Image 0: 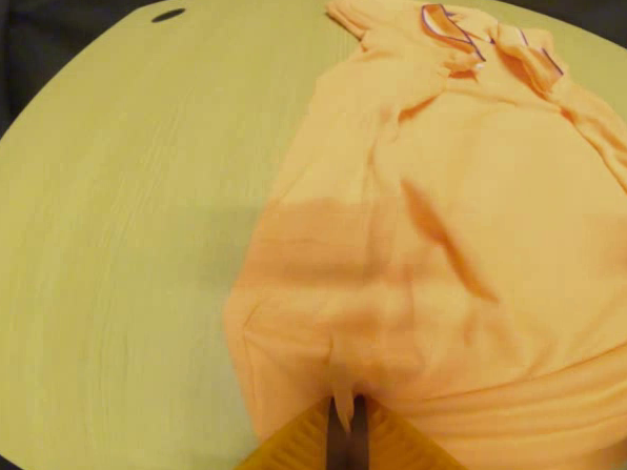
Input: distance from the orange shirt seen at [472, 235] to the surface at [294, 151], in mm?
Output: Approx. 125mm.
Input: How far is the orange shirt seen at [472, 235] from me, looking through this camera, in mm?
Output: Approx. 174mm.
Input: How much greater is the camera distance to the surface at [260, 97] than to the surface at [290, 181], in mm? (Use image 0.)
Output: Approx. 49mm.
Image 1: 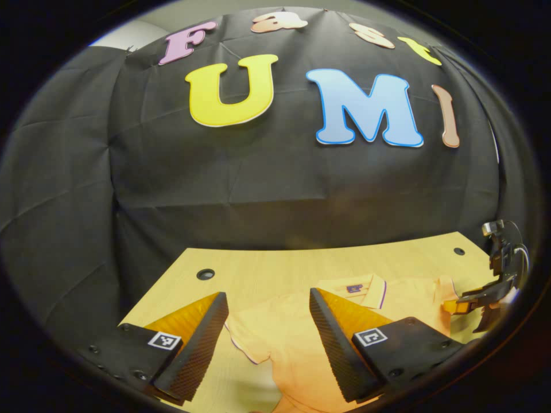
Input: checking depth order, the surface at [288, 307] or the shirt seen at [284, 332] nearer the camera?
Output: The shirt seen at [284, 332].
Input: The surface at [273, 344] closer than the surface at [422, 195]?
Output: Yes.
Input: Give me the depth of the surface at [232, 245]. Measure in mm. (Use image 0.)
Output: Approx. 185mm.
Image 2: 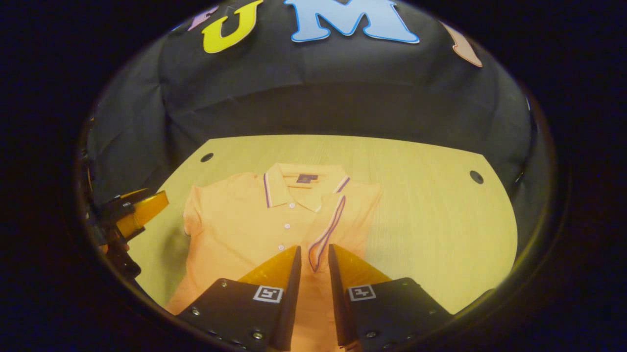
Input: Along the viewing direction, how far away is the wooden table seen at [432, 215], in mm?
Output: Approx. 215mm.
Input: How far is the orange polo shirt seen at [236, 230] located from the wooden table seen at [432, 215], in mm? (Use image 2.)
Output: Approx. 345mm.
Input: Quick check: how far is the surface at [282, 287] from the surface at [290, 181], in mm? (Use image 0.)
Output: Approx. 74mm.
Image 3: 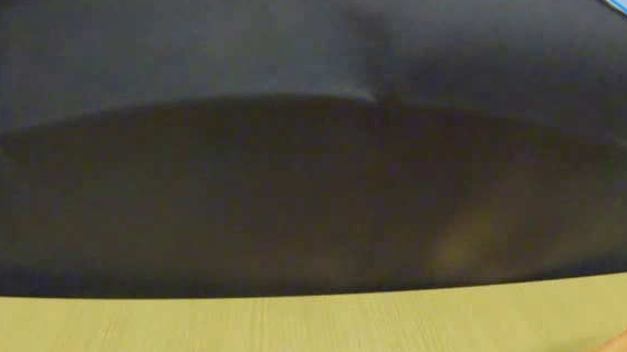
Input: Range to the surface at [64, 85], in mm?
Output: Approx. 228mm.
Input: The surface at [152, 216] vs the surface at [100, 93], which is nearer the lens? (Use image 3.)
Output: The surface at [100, 93].
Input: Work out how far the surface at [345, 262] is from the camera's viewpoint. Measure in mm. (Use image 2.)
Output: Approx. 107mm.
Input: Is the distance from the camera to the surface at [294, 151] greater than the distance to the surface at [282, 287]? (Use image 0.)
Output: Yes.
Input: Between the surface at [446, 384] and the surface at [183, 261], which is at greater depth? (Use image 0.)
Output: The surface at [183, 261].
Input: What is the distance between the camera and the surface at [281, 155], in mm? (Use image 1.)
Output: Approx. 550mm.
